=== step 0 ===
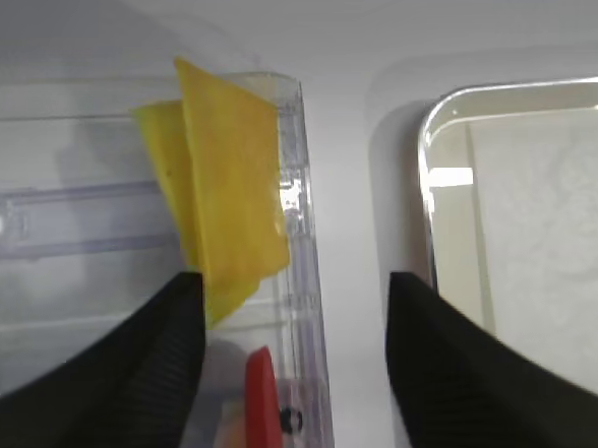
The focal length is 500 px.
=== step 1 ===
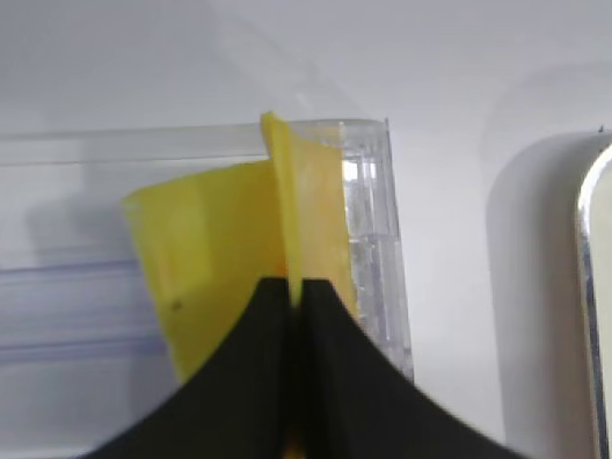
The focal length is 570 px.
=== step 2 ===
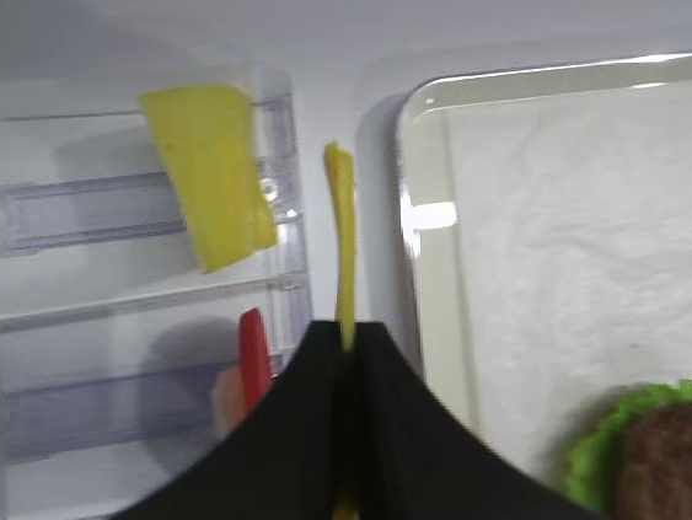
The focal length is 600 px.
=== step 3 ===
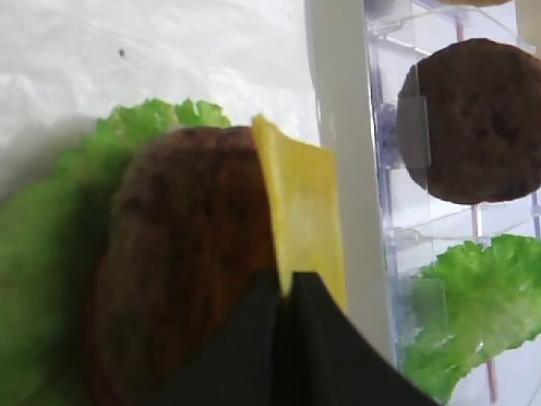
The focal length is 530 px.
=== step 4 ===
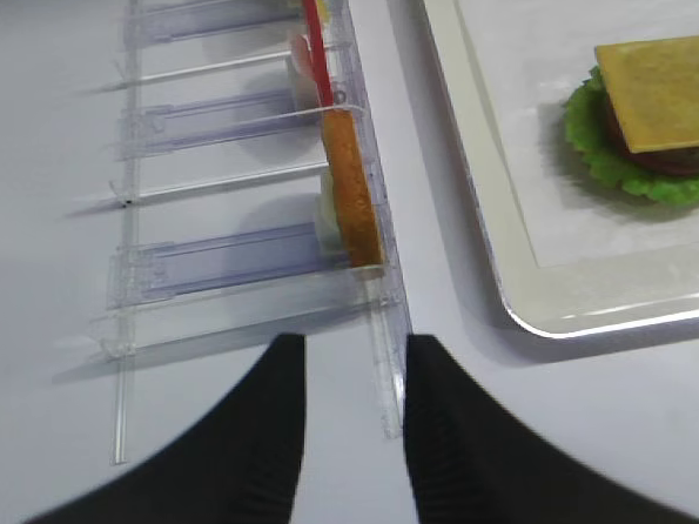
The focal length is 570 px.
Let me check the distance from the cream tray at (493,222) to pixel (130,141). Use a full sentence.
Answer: In the real scene, the cream tray at (493,222) and pixel (130,141) are separated by 27.2 cm, point to point.
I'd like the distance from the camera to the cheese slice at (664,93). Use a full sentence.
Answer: The camera's distance to the cheese slice at (664,93) comes out to 34.8 cm.
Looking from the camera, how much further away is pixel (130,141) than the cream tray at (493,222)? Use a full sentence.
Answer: Pixel (130,141) sits deeper in the scene than the cream tray at (493,222), by 5.8 cm.
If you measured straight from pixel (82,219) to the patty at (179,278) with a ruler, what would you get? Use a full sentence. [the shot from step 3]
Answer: The straight-line distance between pixel (82,219) and the patty at (179,278) is 2.8 cm.
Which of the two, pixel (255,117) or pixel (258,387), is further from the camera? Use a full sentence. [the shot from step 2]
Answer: Looking at pixel (255,117) and pixel (258,387), the one further back is pixel (255,117).
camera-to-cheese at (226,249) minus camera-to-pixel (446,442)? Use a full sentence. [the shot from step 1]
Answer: The range offset of the cheese at (226,249) beyond pixel (446,442) is 6.2 cm.
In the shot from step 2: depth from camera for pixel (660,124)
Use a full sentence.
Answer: Pixel (660,124) has a depth from the camera of 35.0 cm.
